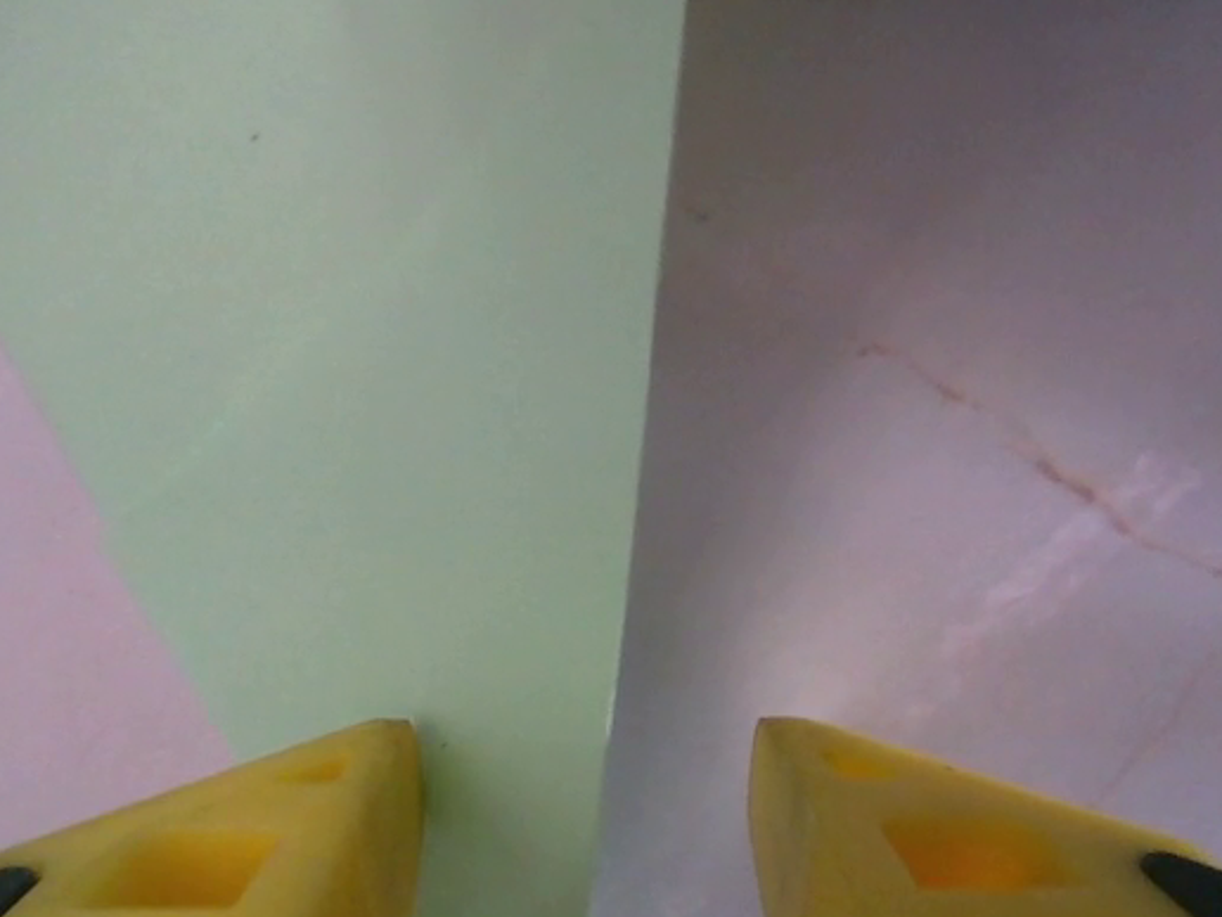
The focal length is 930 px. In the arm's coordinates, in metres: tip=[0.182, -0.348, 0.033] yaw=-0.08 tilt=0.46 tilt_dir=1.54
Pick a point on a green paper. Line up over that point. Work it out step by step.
Green paper: pixel (280, 143)
Where the gripper would land: (588, 712)
Gap right in the image: about -0.036 m
Gap up in the image: about 0.069 m
Image right, in the arm's axes = (cos(yaw), sin(yaw)) = (cos(-0.08), sin(-0.08)) = (0.997, -0.080)
Image up, in the arm's axes = (-sin(yaw), cos(yaw)) = (0.080, 0.997)
Move = gap right * image right + gap up * image up = -0.036 * (0.997, -0.080) + 0.069 * (0.080, 0.997) = (-0.030, 0.072) m
Goal = tip + move = (0.182, -0.348) + (-0.030, 0.072) = (0.152, -0.276) m
Length of the move = sqrt((-0.030)^2 + 0.072^2) = 0.078 m
Lined up before the move (within 0.02 m)? 0.078 >= 0.02, so no
